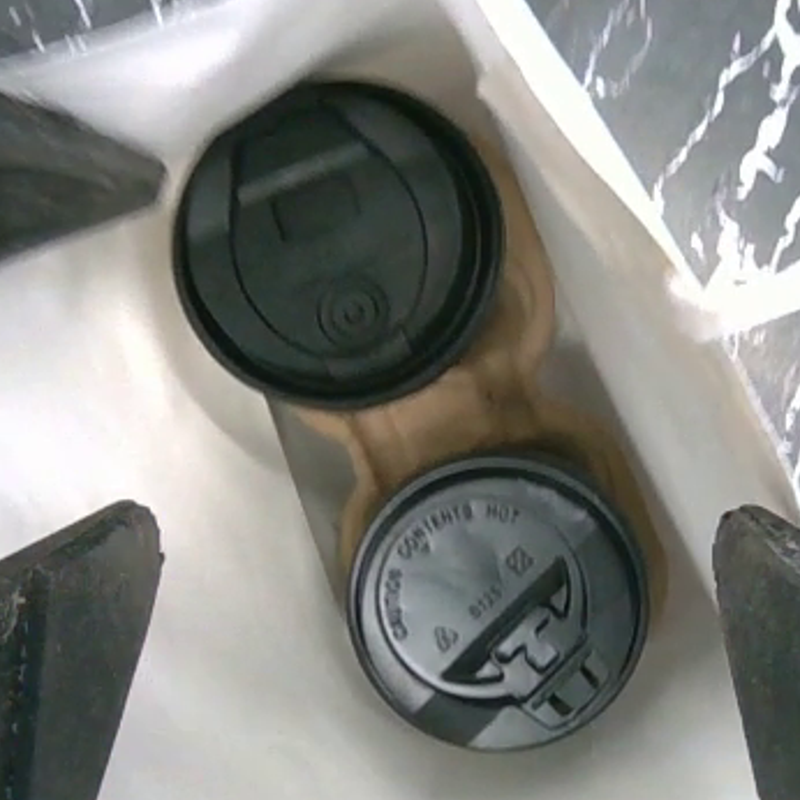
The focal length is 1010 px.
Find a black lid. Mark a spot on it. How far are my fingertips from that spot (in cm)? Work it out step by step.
Where the fingertips would meet: pixel (429, 524), depth ≈ 14.9 cm
Black lid: pixel (341, 243), depth ≈ 25.2 cm
Forward = object depth - fingertip depth = 25.2 - 14.9 = 10.3 cm
Right of the fingertips ≈ -2.8 cm
Down from the fingertips ≈ -5.8 cm
Distance = √(forward² + right² + down²) = √(10.3² + (-2.8)² + (-5.8)²) = 12.1 cm
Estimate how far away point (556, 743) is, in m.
0.293
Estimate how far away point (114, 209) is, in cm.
16.5
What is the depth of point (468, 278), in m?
0.253
